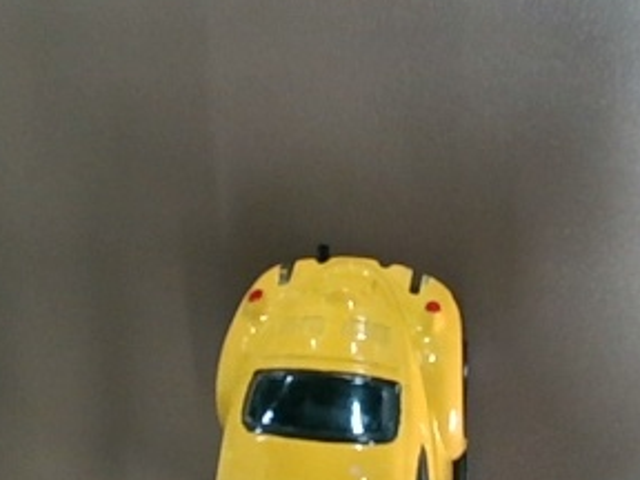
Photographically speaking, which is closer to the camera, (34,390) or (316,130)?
(316,130)

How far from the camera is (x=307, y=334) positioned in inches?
5.64

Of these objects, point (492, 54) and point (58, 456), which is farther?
point (58, 456)

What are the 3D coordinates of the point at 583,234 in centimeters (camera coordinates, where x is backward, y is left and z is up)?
(-15.8, -4.9, 0.1)

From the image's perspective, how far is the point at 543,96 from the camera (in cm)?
15.5

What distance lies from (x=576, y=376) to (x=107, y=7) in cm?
11.6

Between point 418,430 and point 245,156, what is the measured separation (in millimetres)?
64

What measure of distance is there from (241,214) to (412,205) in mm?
34

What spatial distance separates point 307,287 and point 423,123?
3.9 cm

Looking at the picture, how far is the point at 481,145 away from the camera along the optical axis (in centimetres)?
15.9

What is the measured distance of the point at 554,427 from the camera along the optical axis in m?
0.164

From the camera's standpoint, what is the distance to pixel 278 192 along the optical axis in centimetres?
16.9

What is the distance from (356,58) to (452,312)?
0.051 meters

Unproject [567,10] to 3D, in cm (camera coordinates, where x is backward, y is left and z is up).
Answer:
(-15.2, -4.5, 4.2)

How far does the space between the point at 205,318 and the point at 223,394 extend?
3.0 centimetres

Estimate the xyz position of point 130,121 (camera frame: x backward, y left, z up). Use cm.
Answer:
(-17.4, 3.7, 2.4)

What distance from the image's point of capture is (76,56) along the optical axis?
0.573ft

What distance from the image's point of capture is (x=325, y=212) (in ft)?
0.551

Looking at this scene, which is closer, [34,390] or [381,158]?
[381,158]

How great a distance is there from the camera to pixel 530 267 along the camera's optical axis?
16.1cm

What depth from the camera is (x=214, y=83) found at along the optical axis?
169 mm
